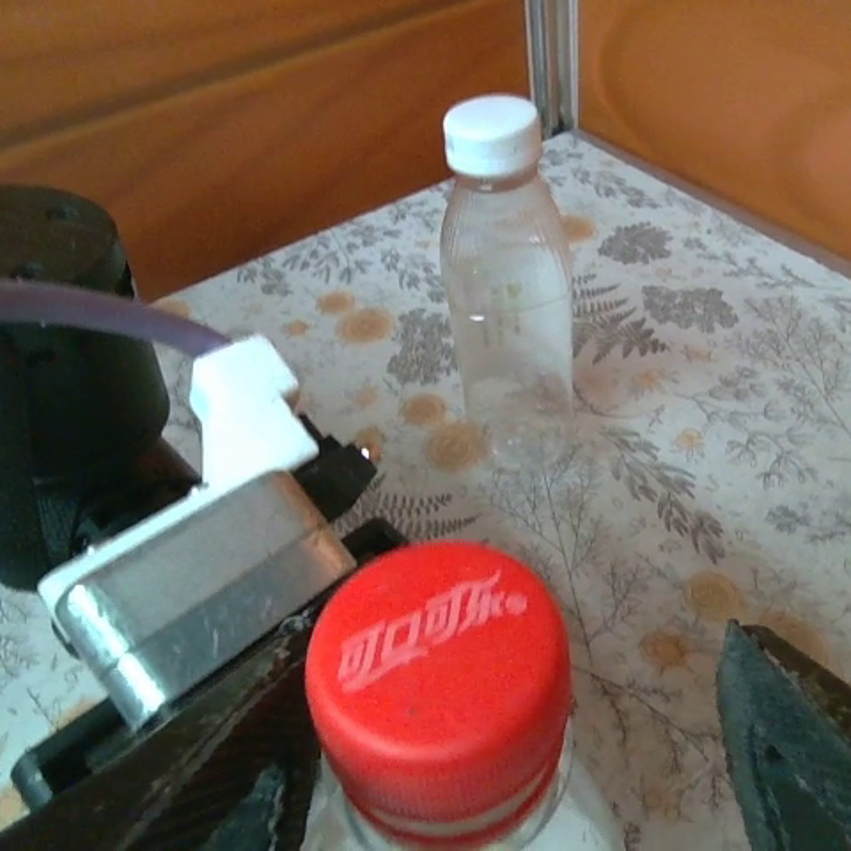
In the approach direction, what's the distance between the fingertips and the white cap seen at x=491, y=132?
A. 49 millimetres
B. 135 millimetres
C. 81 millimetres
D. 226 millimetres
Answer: D
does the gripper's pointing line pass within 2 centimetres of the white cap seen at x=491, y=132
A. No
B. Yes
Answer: A
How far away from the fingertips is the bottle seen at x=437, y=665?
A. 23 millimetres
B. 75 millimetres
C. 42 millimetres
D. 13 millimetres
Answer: A
